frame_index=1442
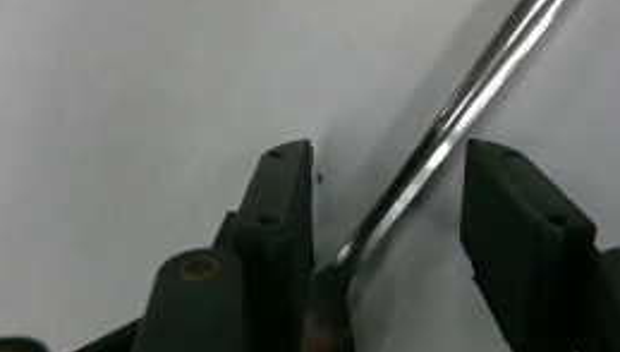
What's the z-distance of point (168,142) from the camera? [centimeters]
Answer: 11.9 centimeters
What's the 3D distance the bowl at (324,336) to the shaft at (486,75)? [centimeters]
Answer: 6.3 centimeters
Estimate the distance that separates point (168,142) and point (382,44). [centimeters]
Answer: 5.2 centimeters
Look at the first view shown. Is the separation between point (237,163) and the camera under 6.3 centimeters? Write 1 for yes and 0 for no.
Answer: 0
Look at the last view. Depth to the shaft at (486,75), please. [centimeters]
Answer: 10.6 centimeters
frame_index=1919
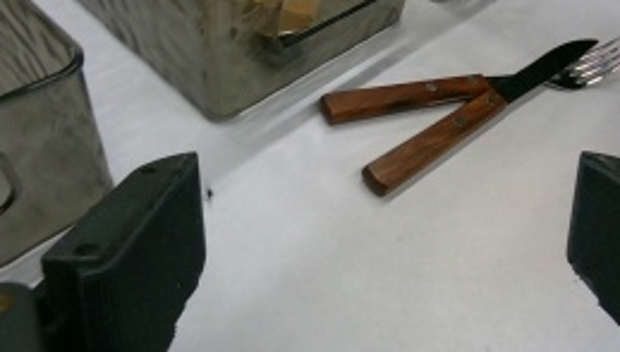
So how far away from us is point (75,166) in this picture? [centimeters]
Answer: 19.3 centimeters
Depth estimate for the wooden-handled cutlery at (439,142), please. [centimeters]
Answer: 25.2 centimeters
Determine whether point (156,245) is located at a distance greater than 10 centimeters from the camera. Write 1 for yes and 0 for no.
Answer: 0
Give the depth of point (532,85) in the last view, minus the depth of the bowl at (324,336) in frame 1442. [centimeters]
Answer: 18.7 centimeters
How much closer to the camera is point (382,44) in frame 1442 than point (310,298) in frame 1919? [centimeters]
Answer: 9.9 centimeters
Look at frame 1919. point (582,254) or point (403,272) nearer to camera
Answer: point (582,254)
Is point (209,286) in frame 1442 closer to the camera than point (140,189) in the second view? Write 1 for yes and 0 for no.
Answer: 1
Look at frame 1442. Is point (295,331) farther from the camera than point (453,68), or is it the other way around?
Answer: point (453,68)
